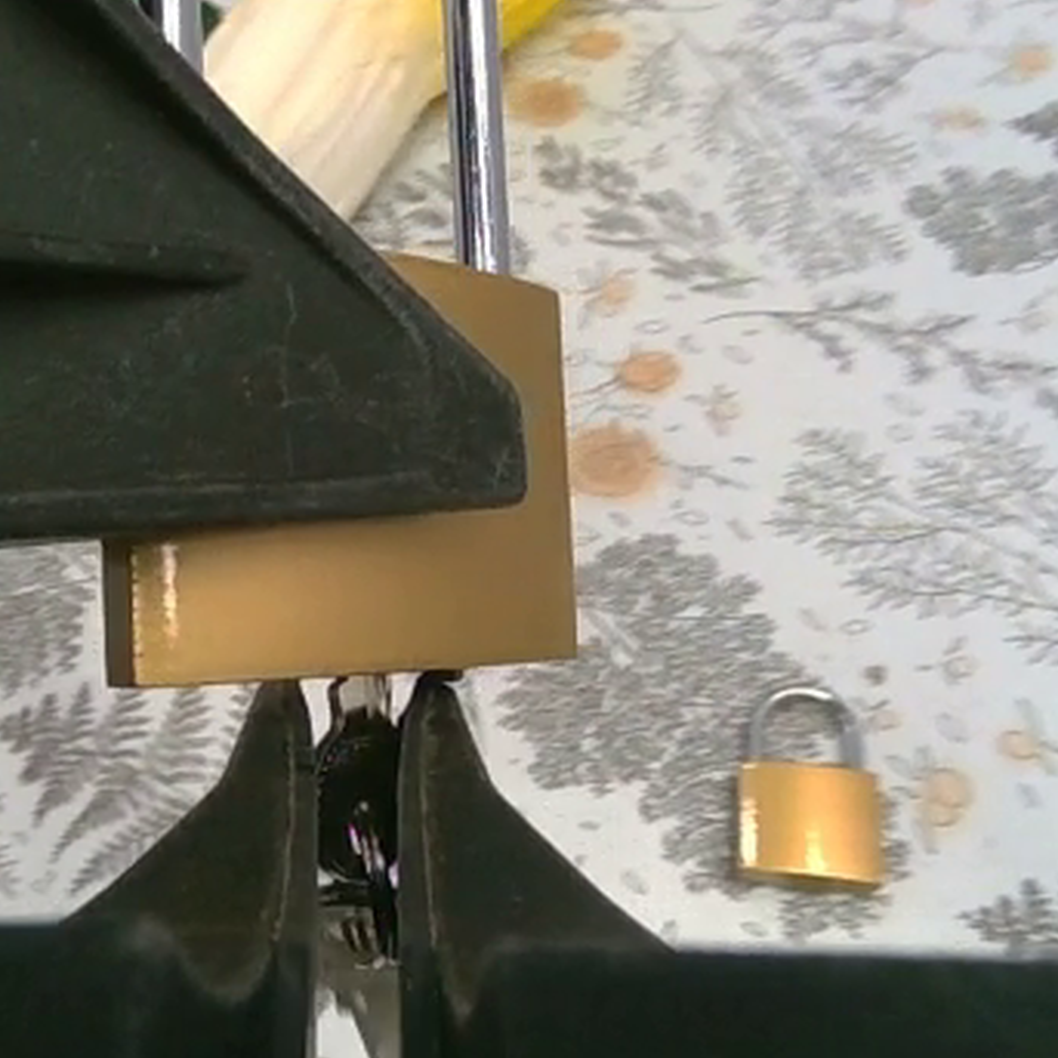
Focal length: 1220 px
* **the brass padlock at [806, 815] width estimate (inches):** 1.4
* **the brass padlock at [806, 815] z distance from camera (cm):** 31.9
